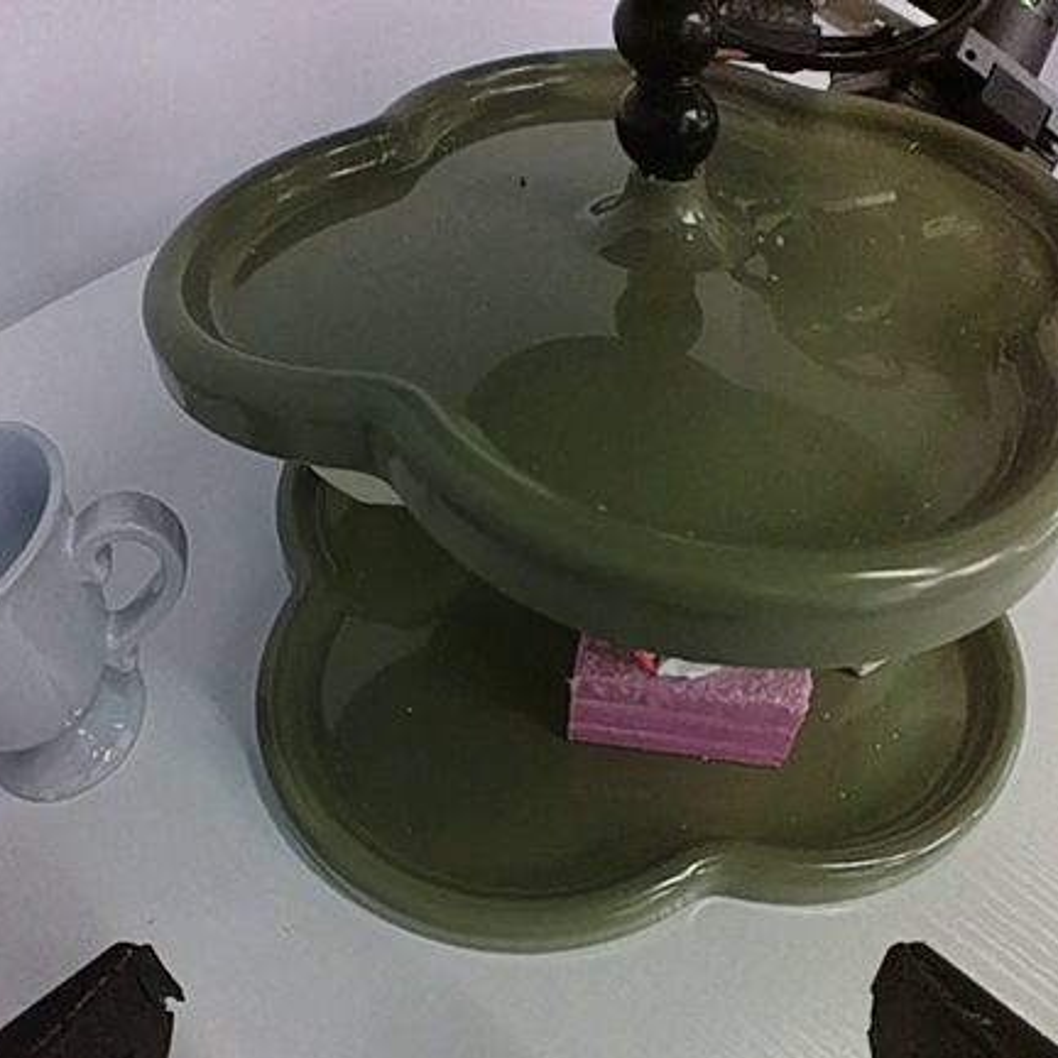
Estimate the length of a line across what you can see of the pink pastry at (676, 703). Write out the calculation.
Real size ≈ 6.7 cm
Edges: (568, 687), (805, 724)
Size in pixels = √((805 - 568)² + (724 - 687)²) = 240 px
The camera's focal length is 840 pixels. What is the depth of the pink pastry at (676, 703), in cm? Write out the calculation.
Distance from the camera = focal length · real size / size in pixels = 840 · 6.7 / 240 = 23.4 cm
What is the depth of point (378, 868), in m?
0.216
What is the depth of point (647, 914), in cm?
21.2
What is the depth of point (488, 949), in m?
0.208
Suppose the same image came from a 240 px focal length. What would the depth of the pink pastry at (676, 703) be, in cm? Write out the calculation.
Distance from the camera = focal length · real size / size in pixels = 240 · 6.7 / 240 = 6.7 cm
